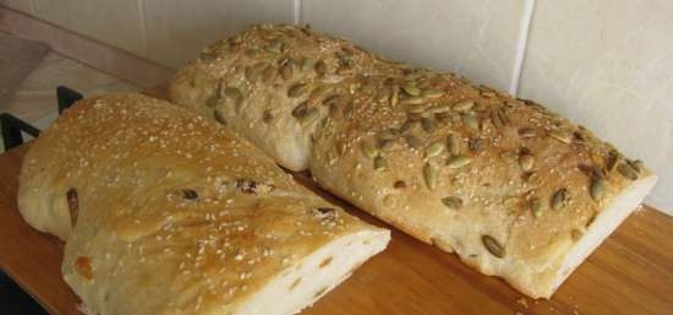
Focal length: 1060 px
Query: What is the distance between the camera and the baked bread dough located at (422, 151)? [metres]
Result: 0.622
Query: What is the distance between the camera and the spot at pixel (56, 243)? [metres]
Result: 0.636
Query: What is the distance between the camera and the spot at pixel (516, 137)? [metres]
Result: 0.616
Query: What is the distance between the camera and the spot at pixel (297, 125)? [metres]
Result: 0.675
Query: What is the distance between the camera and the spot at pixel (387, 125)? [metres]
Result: 0.642
